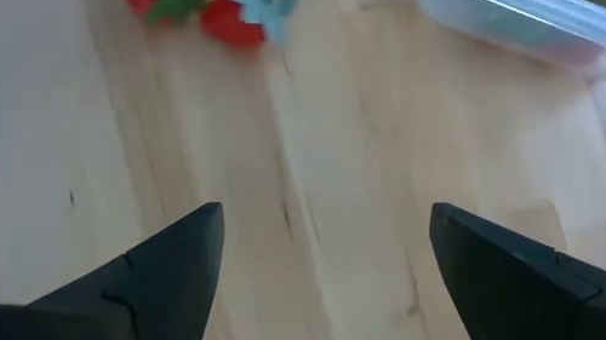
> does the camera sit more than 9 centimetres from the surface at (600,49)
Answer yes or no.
yes
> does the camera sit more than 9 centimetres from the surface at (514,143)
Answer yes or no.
yes
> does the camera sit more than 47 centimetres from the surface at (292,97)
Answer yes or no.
no
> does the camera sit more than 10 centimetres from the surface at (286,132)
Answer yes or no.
yes
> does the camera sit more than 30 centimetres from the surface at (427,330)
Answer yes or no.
no
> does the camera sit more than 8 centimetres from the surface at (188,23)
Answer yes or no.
yes
